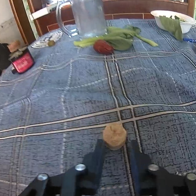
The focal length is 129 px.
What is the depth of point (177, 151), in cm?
11.7
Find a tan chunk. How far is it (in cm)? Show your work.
Position in the image: (114, 136)
Edges: (108, 124), (121, 146)
Apparent size = sqrt((121 - 108)**2 + (146 - 124)**2) = 26 px
Physical size ~ 2.6 cm
Depth = focal length * physical size / apparent size = 129 * 2.6 / 26 = 12.9 cm
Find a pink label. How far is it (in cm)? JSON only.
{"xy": [22, 64], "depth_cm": 23.8}
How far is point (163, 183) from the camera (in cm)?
6.1
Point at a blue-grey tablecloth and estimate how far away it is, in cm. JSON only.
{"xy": [160, 86], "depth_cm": 16.7}
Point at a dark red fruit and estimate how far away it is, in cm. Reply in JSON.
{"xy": [102, 47], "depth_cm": 23.4}
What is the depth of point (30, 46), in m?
0.365
